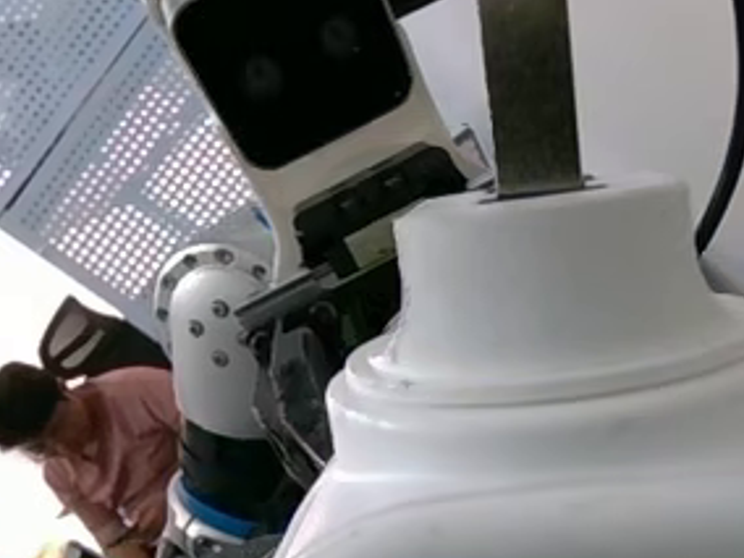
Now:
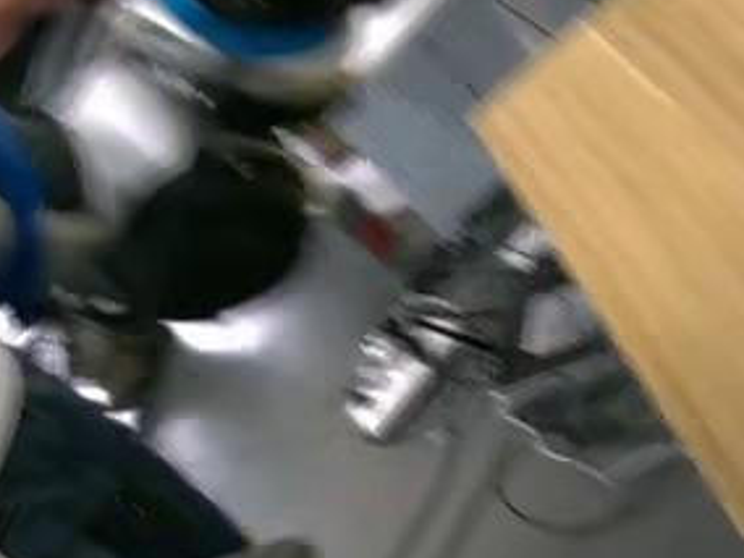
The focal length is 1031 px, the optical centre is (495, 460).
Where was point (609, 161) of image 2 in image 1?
out of view
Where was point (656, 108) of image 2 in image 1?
out of view
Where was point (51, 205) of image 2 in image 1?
out of view
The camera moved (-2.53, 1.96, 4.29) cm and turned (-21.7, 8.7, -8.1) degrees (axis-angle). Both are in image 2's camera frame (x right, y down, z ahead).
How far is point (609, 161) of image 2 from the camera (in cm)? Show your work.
Same point in image 1: out of view, so can't triangulate
Estimated depth ≈ 57.8 cm
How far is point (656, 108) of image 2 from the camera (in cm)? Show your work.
Same point in image 1: out of view, so can't triangulate
Estimated depth ≈ 57.4 cm
